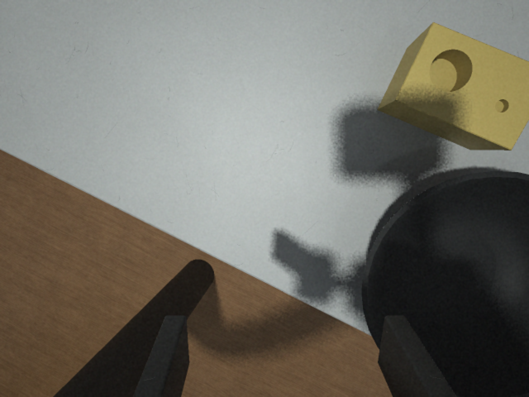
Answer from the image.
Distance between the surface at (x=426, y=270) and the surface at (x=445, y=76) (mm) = 123
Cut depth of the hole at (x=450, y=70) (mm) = 17
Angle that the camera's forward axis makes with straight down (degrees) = 11
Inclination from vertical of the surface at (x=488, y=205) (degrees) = 45
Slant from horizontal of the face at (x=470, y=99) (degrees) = 0
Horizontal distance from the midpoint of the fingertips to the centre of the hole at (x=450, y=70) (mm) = 130
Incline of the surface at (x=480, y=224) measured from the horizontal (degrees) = 7
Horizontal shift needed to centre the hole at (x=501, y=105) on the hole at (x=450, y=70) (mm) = 31
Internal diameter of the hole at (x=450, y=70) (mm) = 21
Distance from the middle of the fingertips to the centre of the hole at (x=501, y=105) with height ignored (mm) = 135
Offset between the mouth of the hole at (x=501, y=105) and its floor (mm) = 5
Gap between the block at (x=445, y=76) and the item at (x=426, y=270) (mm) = 11
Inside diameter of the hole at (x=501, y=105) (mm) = 7
